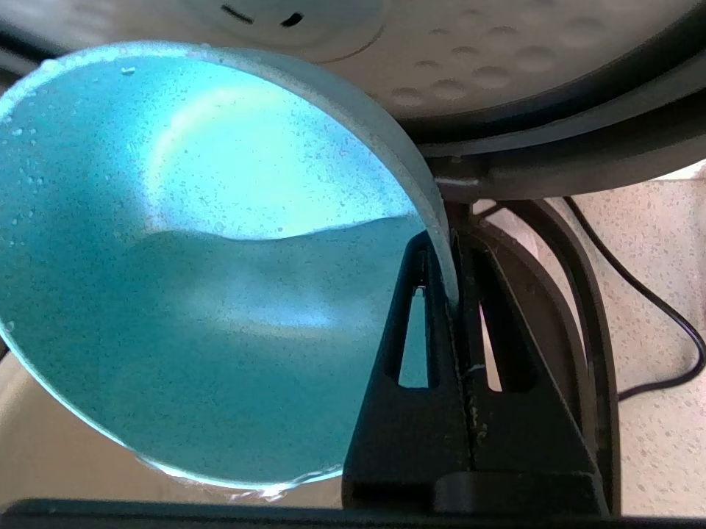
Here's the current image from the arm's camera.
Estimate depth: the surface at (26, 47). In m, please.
Its depth is about 0.152 m.
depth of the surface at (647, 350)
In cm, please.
35.9 cm or so.
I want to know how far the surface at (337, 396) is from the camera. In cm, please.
15.3 cm.
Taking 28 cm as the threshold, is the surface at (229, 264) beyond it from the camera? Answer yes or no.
no
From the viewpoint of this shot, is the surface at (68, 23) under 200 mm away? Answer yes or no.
yes
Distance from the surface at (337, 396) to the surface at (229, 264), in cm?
Looks like 5.8 cm.
